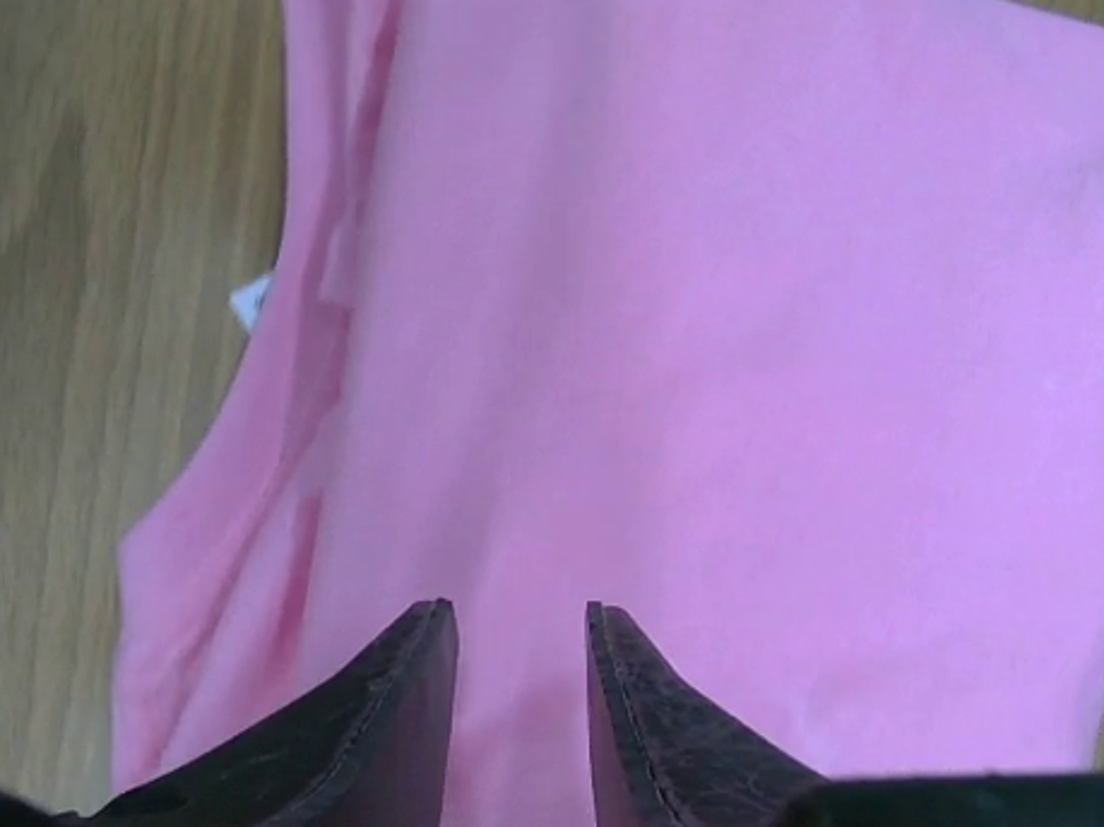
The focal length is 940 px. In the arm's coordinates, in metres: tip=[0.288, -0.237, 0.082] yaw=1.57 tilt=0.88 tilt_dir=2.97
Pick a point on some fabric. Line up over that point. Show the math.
Fabric: at (727, 282)
Spot straight below the gripper: (484, 593)
Gap right in the image ≈ 0.053 m
Gap up in the image ≈ 0.065 m
Image right, in the arm's axes = (cos(yaw), sin(yaw)) = (cos(1.57), sin(1.57)) = (0.001, 1.000)
Image up, in the arm's axes = (-sin(yaw), cos(yaw)) = (-1.000, 0.001)
Move = gap right · image right + gap up · image up = 0.053 · (0.001, 1.000) + 0.065 · (-1.000, 0.001) = (-0.065, 0.053) m
Goal = tip + move = (0.288, -0.237) + (-0.065, 0.053) = (0.223, -0.184) m
Length of the move = √((-0.065)² + 0.053²) = 0.084 m
Lined up already (within 0.02 m)? 0.084 ≥ 0.02, so no
